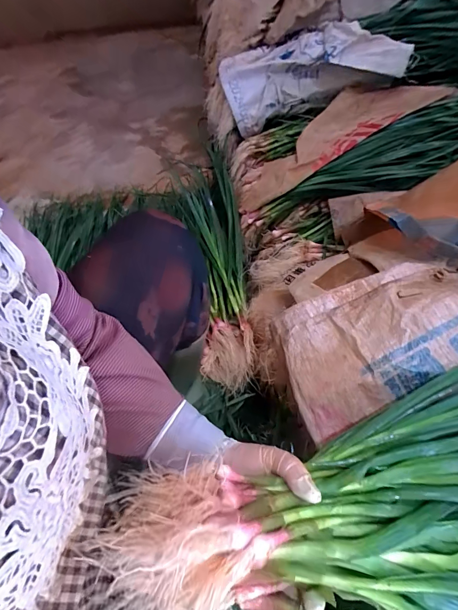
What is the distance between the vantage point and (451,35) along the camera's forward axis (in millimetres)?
676

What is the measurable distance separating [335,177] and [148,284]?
471 mm

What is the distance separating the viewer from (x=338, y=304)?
421 mm

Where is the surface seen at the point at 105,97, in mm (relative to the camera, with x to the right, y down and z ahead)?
(-550, -921, 1500)

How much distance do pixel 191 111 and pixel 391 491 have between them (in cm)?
128.3

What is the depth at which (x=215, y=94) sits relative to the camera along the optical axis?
872 mm

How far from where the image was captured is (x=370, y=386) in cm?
37.2

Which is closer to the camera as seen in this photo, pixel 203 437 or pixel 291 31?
pixel 203 437

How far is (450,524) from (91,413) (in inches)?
11.49

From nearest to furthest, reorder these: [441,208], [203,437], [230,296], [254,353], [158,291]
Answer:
[203,437], [158,291], [441,208], [254,353], [230,296]

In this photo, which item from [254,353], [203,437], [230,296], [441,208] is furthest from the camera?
[230,296]

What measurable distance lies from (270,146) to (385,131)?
0.253m

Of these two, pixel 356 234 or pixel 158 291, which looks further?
pixel 356 234

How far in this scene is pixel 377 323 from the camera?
0.397 meters

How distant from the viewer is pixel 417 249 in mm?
458

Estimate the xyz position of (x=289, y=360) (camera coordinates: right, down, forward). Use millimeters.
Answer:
(75, 68, 415)

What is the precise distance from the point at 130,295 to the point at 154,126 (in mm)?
1242

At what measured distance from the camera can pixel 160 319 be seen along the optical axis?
0.369 meters

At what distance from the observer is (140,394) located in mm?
315

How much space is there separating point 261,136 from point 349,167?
0.884ft

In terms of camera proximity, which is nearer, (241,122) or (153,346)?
(153,346)

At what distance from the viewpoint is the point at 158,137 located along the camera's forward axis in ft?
4.440

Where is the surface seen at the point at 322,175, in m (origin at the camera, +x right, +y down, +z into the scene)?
(0.183, -0.252, 0.658)
